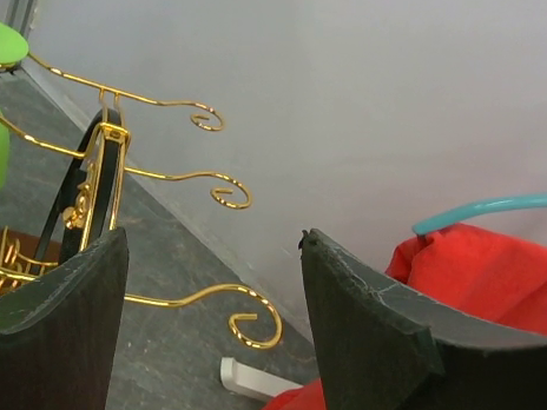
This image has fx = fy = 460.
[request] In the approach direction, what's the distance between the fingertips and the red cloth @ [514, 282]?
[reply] 8.2 centimetres
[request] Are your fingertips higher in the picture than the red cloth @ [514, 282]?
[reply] yes
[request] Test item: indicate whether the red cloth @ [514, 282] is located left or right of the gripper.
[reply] right
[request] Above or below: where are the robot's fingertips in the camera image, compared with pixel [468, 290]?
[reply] above
